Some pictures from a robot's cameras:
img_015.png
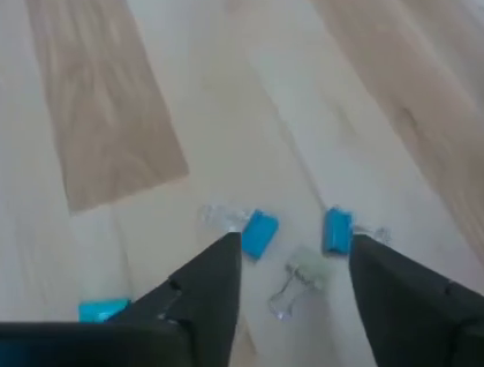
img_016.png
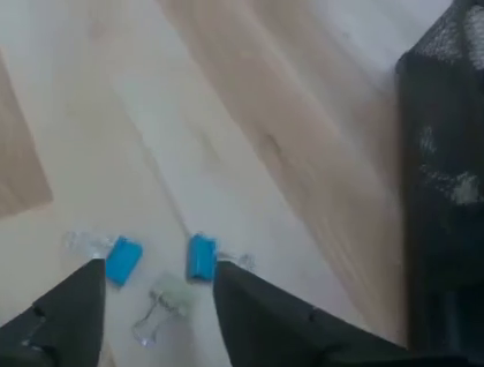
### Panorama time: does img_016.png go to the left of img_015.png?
No.

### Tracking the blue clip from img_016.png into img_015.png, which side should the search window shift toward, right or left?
Right.

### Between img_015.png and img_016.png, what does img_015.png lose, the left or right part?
Right.

